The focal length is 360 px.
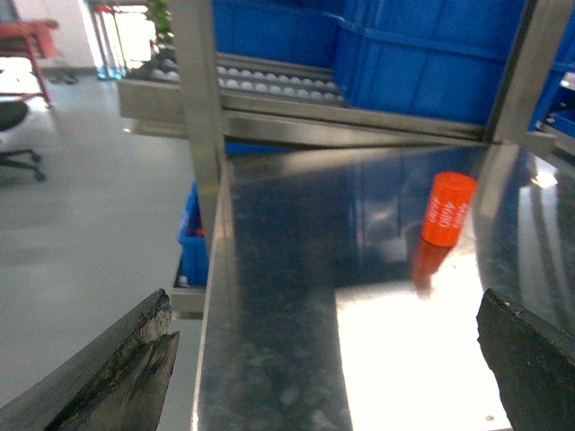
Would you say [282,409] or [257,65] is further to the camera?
[257,65]

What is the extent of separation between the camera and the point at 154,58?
37.30 inches

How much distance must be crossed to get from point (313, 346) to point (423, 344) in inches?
3.97

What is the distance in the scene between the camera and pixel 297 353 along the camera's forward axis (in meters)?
0.322

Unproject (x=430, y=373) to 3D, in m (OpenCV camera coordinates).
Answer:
(0.115, 0.126, 0.304)

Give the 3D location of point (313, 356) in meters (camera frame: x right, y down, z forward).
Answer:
(0.017, 0.116, 0.320)

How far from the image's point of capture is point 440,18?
2.338 feet

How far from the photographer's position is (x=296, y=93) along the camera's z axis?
944 mm

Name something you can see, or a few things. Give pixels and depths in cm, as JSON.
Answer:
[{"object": "capacitor", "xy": [446, 209], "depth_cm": 43.2}]

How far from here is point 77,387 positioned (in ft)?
0.210

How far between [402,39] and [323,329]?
63.0cm

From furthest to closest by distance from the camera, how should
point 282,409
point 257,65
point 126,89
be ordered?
point 257,65, point 126,89, point 282,409

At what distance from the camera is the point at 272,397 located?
0.287 meters

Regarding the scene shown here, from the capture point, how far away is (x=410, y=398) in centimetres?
28.5

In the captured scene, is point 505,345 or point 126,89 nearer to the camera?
point 505,345

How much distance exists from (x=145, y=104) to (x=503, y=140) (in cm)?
73.5

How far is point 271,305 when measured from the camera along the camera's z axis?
0.372 m

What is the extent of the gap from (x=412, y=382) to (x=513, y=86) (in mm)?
660
